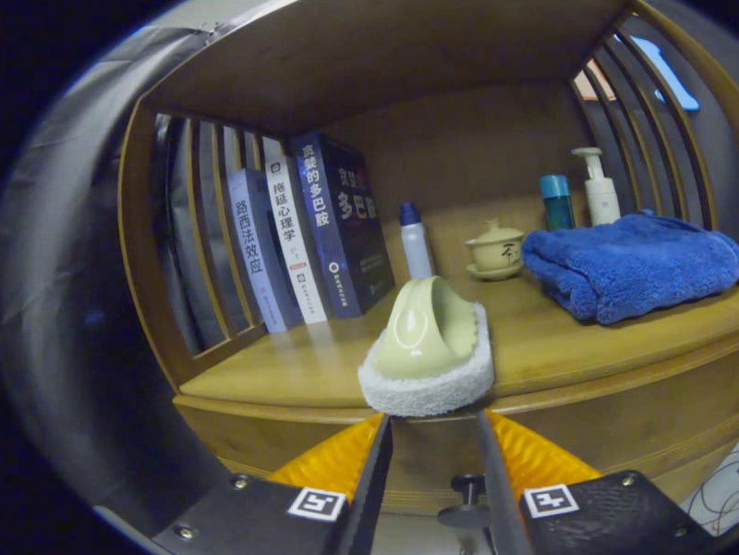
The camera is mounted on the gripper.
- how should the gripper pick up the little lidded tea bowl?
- Grip it gently and keep it level so the loose lid doesn't slide off.
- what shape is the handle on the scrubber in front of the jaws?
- It's a curved arch, like a loop.
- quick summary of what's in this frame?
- A gripper faces a wooden shelf holding three books, a scrub brush with a handle, some bottles, a lidded tea bowl and a folded blue towel.
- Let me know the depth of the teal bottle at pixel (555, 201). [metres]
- 0.333 metres
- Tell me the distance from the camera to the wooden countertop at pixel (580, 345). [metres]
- 0.146 metres
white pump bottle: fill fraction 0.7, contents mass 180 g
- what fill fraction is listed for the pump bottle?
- 0.7
